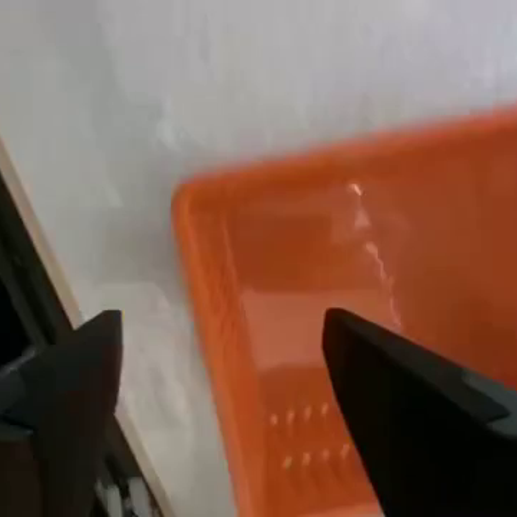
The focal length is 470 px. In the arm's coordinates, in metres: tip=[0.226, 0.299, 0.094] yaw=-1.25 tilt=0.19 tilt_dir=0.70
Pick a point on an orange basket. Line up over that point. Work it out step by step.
Orange basket: at (460, 229)
Spot straight below the gripper: (231, 261)
Gap right in the image: about 0.099 m
Gap up in the image: about 0.015 m
Image right, in the arm's axes = (cos(yaw), sin(yaw)) = (cos(-1.25), sin(-1.25)) = (0.315, -0.949)
Image up, in the arm's axes = (-sin(yaw), cos(yaw)) = (0.949, 0.315)
Move = gap right * image right + gap up * image up = 0.099 * (0.315, -0.949) + 0.015 * (0.949, 0.315) = (0.045, -0.089) m
Target = tip + move = (0.226, 0.299) + (0.045, -0.089) = (0.271, 0.210) m
Length of the move = sqrt(0.045^2 + (-0.089)^2) = 0.100 m
Lined up before the move (within 0.02 m)? 0.100 >= 0.02, so no
